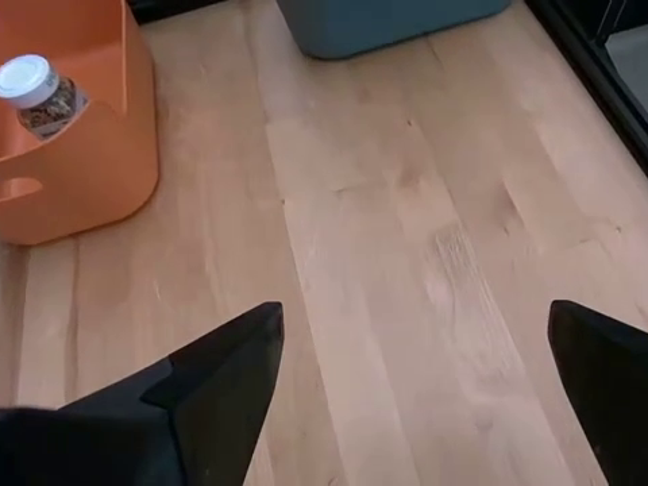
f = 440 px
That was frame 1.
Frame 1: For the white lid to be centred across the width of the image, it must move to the right.
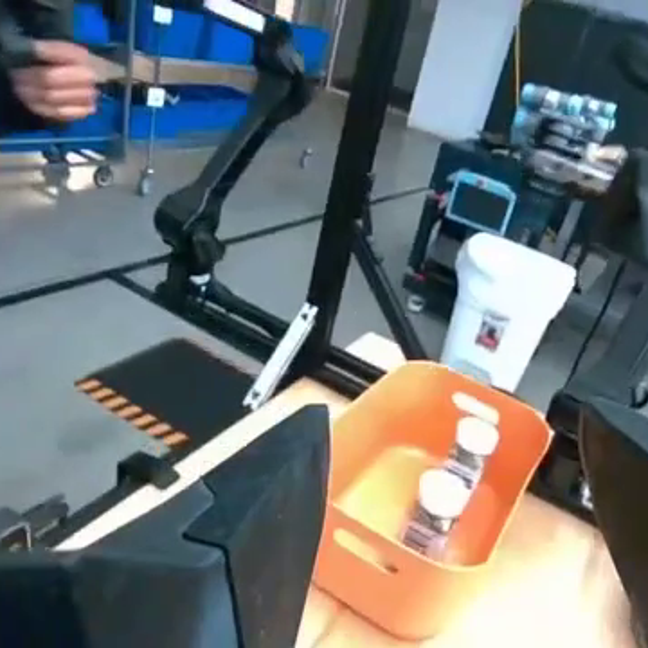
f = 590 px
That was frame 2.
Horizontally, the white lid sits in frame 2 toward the right.
